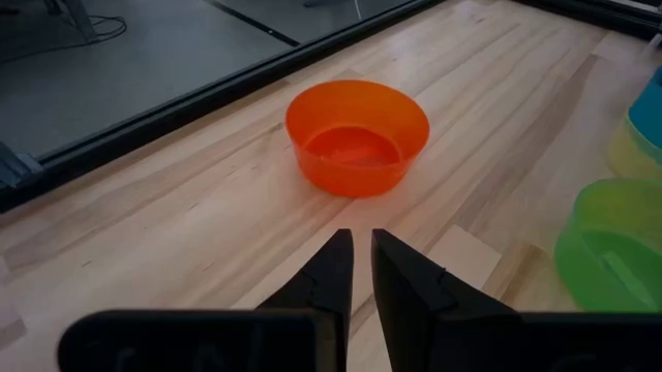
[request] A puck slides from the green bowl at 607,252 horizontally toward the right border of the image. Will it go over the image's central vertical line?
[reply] No
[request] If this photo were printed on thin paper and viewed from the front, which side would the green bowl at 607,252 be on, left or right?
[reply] Right
